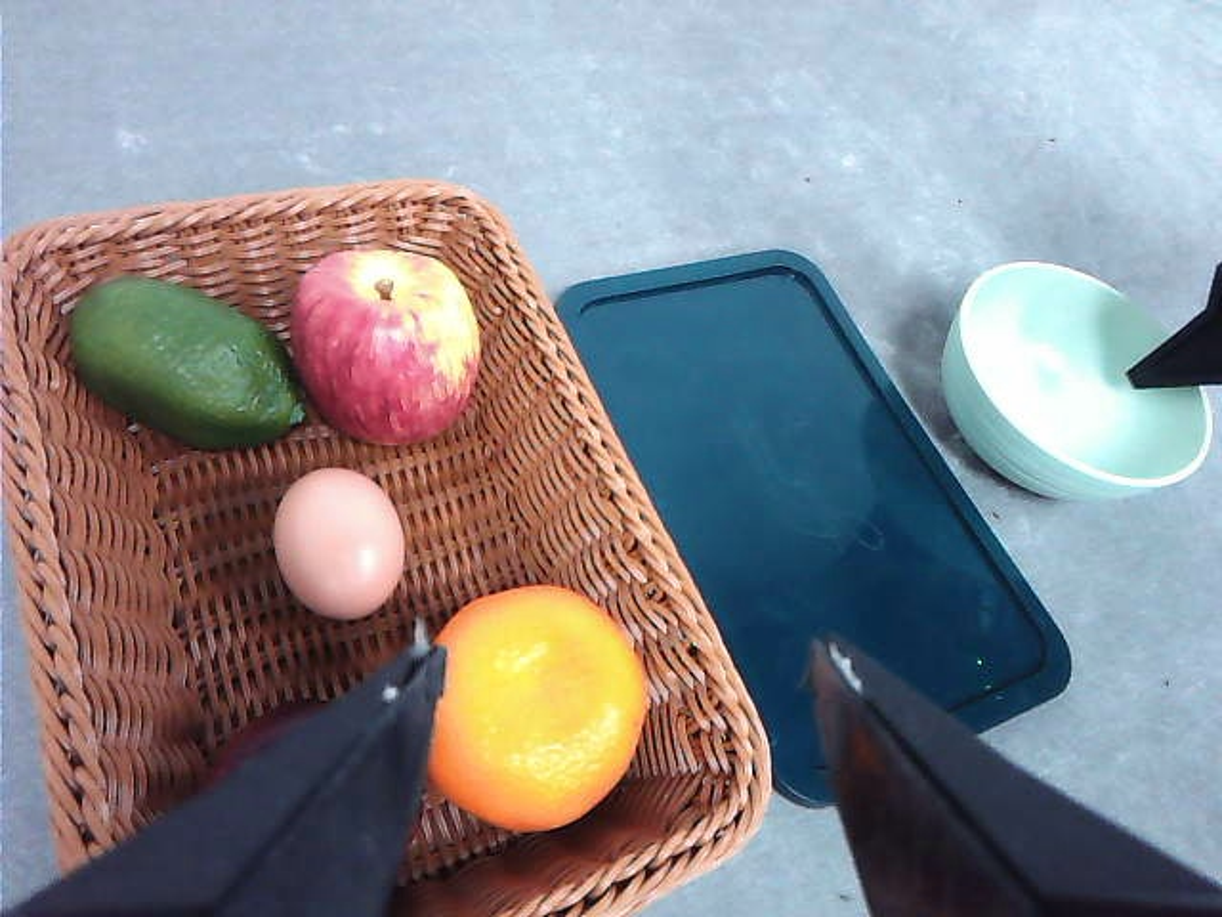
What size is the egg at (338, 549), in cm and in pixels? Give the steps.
True size ≈ 5.5 cm
Edge pixels: (338, 469), (338, 618)
Size in pixels = 618 − 469 = 149 px
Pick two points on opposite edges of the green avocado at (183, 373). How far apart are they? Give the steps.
True size ≈ 5.2 cm
Edge pixels: (158, 428), (217, 302)
Size in pixels = √((217 − 158)² + (428 − 302)²) = 139 px
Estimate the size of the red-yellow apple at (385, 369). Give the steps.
True size ≈ 7.5 cm
Edge pixels: (385, 251), (385, 442)
Size in pixels = 442 − 251 = 191 px
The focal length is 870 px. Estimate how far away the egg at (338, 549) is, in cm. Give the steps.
Depth = focal length × true size ÷ size in pixels = 870 × 5.5 ÷ 149 = 32.1 cm
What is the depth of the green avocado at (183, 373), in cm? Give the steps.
Depth = focal length × true size ÷ size in pixels = 870 × 5.2 ÷ 139 = 32.5 cm
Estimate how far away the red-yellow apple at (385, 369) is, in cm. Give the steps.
Depth = focal length × true size ÷ size in pixels = 870 × 7.5 ÷ 191 = 34.2 cm
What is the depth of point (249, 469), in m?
0.351
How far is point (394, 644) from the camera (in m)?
0.329
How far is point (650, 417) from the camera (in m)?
0.422
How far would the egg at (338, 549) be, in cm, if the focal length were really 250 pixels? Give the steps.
Depth = focal length × true size ÷ size in pixels = 250 × 5.5 ÷ 149 = 9.2 cm
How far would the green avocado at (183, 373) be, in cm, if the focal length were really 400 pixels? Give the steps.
Depth = focal length × true size ÷ size in pixels = 400 × 5.2 ÷ 139 = 15.0 cm
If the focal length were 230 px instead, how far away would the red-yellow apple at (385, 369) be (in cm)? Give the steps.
Depth = focal length × true size ÷ size in pixels = 230 × 7.5 ÷ 191 = 9.0 cm
